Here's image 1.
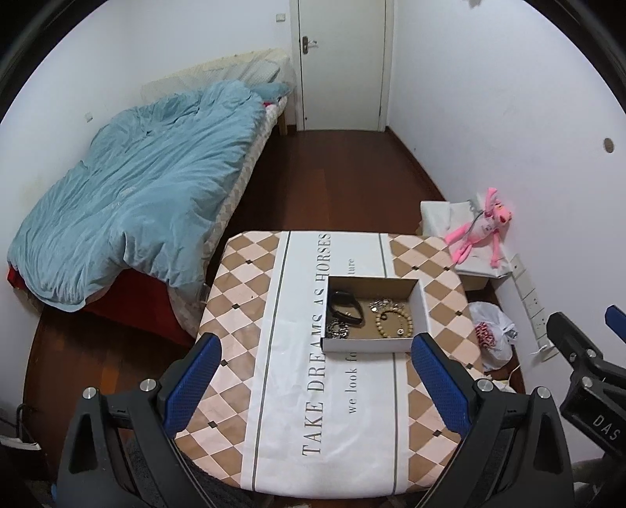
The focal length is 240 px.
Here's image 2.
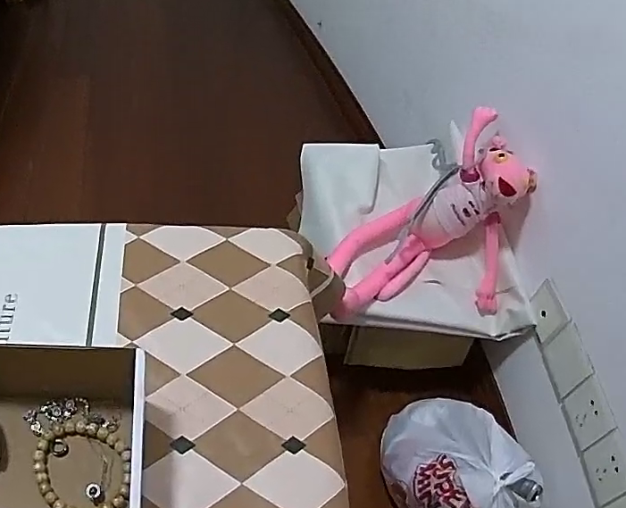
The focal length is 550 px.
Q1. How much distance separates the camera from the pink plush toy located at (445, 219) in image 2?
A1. 0.906 m from the camera.

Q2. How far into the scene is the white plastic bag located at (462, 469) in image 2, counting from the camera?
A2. Somewhere near 0.706 m.

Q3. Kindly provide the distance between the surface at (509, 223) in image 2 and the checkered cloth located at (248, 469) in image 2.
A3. Just about 0.700 m.

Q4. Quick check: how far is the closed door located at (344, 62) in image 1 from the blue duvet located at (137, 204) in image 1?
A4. Roughly 2.206 m in a straight line.

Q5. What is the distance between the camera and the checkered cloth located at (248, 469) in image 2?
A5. Close to 0.370 m.

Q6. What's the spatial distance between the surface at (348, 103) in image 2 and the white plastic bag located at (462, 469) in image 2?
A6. They're about 1.121 m apart.

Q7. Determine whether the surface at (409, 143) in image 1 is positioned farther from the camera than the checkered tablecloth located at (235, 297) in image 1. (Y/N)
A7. Y

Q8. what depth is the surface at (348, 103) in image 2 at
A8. Its depth is about 1.559 m.

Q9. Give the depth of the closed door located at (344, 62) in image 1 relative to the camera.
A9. Approximately 1.617 m.

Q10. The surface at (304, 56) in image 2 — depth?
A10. Looks like 1.873 m.

